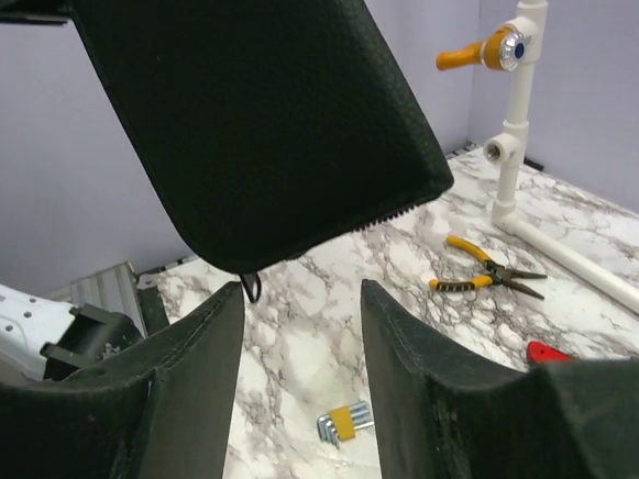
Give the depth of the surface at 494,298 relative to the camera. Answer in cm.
about 58.1 cm
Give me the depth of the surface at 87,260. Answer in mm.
about 694 mm
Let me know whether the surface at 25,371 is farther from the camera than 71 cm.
no
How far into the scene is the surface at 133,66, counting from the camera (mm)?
about 126 mm
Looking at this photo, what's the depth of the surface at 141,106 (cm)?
about 12.9 cm
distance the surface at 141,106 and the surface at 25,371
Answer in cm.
about 38.9 cm
